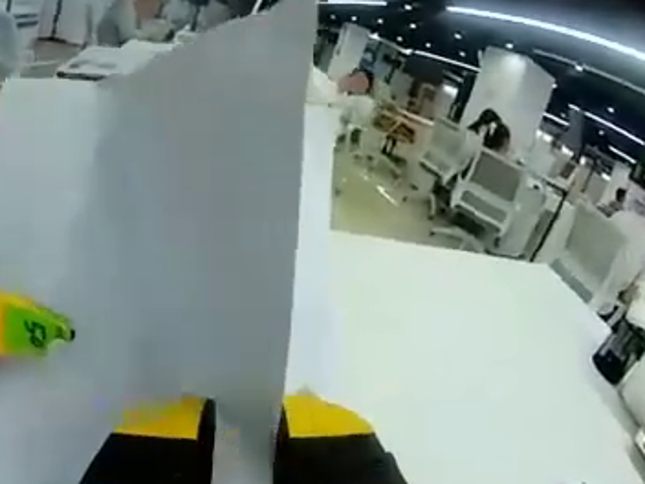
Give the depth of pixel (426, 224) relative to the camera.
331.7 cm.
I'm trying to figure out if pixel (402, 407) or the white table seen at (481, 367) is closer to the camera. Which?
Pixel (402, 407).
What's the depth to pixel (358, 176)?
382.1 cm.
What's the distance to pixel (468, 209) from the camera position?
273.3 cm.
